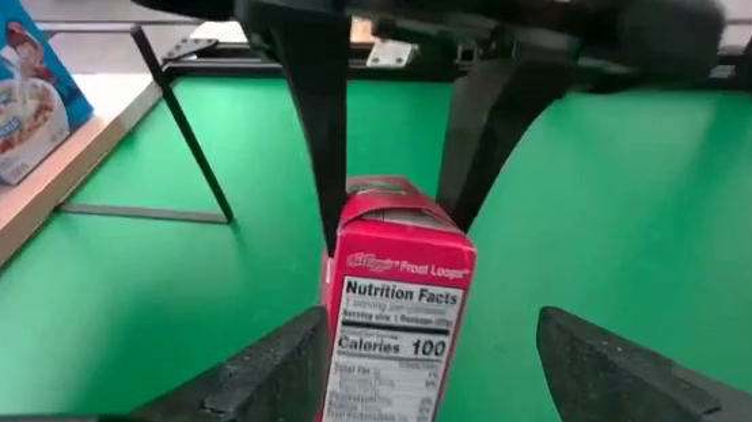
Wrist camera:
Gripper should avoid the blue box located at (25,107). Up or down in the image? down
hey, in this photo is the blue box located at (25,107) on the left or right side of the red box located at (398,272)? left
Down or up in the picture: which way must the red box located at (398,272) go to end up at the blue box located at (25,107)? up
